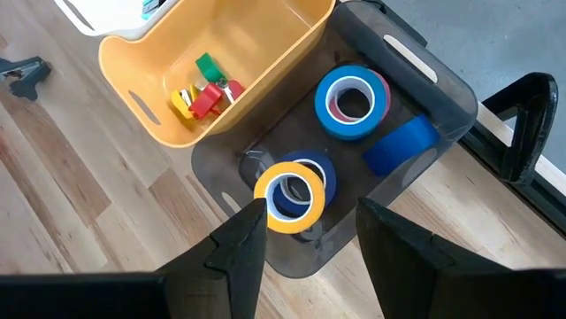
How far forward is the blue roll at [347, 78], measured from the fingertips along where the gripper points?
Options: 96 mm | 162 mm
162 mm
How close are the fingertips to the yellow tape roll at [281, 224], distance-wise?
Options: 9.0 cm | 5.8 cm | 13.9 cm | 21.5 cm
13.9 cm
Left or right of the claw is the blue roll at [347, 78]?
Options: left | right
right
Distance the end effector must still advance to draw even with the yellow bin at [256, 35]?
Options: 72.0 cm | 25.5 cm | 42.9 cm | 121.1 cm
25.5 cm
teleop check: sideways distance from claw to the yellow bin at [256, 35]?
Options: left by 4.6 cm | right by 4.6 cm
left by 4.6 cm
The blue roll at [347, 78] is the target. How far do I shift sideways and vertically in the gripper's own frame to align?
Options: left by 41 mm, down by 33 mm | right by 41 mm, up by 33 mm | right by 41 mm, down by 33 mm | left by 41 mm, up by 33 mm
right by 41 mm, up by 33 mm
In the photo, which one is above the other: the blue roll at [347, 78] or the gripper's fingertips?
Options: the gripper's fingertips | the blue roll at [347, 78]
the blue roll at [347, 78]
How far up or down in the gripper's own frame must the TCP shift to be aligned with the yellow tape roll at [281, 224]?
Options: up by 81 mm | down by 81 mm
down by 81 mm
